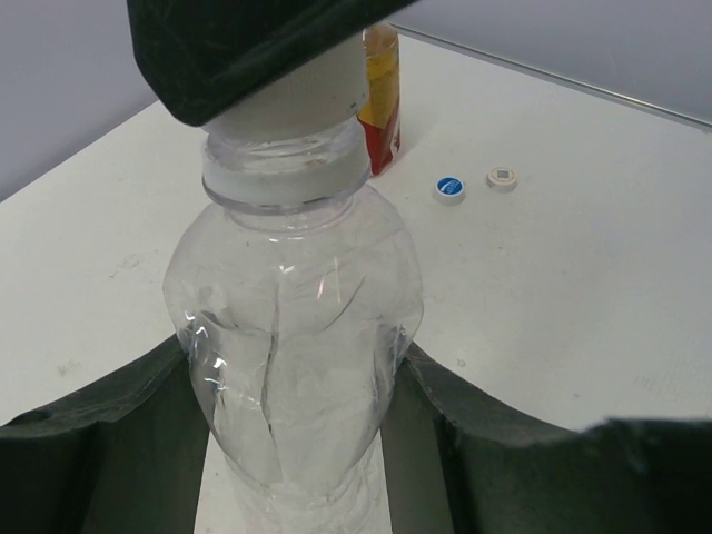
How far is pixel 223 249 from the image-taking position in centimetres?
8.9

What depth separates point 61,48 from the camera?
517 millimetres

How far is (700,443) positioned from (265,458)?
85mm

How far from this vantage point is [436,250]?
1.543 feet

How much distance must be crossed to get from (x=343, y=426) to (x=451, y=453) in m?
0.037

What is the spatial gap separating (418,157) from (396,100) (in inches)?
3.34

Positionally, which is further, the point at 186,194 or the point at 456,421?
the point at 186,194

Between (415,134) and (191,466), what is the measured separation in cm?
51.9

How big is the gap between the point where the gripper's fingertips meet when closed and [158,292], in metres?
0.345

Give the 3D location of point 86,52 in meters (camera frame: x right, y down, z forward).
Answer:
(-0.320, -0.254, 0.542)

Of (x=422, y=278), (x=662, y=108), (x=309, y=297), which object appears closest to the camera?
(x=309, y=297)

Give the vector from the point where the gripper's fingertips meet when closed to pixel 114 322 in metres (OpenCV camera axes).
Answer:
(-0.208, 0.033, 0.281)

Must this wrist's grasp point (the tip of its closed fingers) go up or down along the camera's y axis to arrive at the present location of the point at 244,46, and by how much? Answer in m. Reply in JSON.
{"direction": "up", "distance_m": 0.046}

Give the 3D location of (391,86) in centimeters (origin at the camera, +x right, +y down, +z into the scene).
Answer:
(3.2, -17.0, 46.0)

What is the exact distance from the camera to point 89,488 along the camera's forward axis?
0.060 m

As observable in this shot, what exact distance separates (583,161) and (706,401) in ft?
0.874

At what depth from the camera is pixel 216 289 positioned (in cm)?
9.3

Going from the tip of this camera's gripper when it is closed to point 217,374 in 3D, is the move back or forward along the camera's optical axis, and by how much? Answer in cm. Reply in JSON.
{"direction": "back", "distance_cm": 4.9}

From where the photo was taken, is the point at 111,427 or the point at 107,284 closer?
the point at 111,427

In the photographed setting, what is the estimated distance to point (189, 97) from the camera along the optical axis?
0.065 m

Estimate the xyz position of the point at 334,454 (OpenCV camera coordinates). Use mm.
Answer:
(-5, 40, 103)

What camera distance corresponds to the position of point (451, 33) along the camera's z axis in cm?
74.5

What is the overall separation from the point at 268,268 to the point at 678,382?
0.409 m

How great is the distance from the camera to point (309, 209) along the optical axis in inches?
3.28

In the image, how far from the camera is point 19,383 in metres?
0.393

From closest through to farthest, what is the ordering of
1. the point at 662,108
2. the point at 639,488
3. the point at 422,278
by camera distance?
the point at 639,488 < the point at 422,278 < the point at 662,108

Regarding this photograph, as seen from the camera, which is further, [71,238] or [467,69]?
[467,69]
